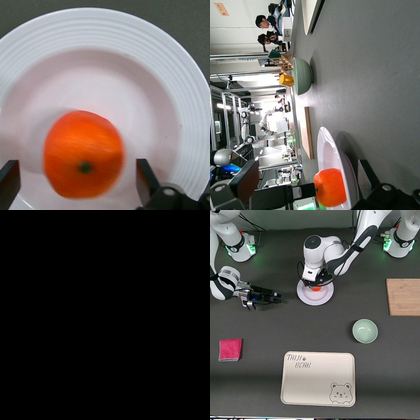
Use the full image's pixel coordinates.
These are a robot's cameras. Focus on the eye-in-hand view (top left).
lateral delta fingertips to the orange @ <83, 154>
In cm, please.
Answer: 0.4 cm to the right
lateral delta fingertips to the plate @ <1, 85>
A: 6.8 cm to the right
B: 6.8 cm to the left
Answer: B
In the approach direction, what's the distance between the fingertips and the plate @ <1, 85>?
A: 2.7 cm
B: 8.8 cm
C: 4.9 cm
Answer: A
